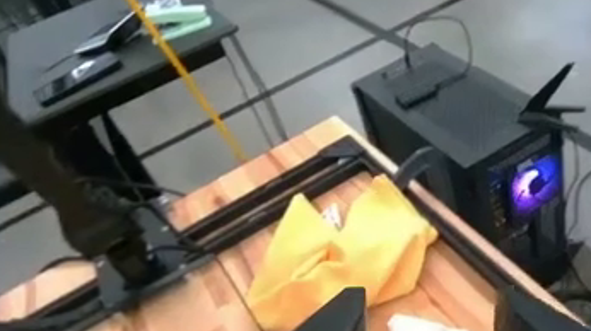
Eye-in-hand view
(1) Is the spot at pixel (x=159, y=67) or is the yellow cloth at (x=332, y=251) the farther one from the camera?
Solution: Probably the spot at pixel (x=159, y=67).
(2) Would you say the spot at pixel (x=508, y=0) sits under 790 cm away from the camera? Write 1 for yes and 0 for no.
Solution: 1
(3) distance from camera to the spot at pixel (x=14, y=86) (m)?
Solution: Estimated at 1.241 m.
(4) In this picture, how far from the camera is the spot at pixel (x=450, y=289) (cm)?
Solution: Somewhere near 64.4 cm.
